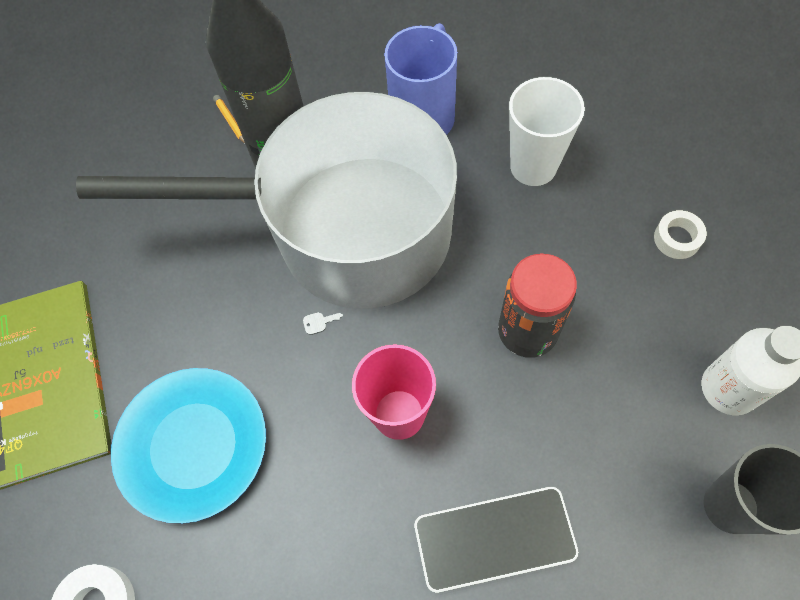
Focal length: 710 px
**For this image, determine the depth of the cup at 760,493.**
0.657 meters

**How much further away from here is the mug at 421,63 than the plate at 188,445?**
0.122 meters

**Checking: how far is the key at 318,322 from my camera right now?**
0.762 meters

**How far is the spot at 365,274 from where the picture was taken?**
0.688 meters

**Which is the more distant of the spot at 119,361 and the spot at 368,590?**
The spot at 119,361

